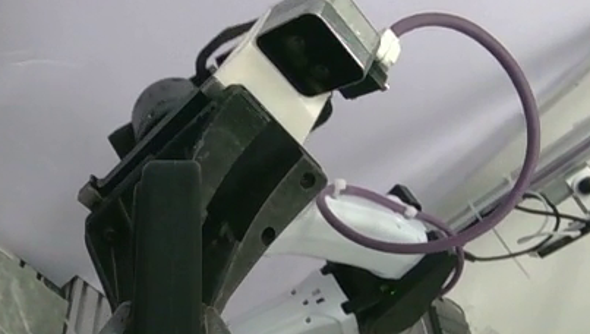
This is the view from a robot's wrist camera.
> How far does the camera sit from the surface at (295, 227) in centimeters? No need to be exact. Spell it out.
forty-eight centimetres
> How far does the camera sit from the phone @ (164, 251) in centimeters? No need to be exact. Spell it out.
eleven centimetres
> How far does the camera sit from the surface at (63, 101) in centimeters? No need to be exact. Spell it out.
seventy-seven centimetres
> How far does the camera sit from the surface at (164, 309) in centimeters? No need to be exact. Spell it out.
eleven centimetres
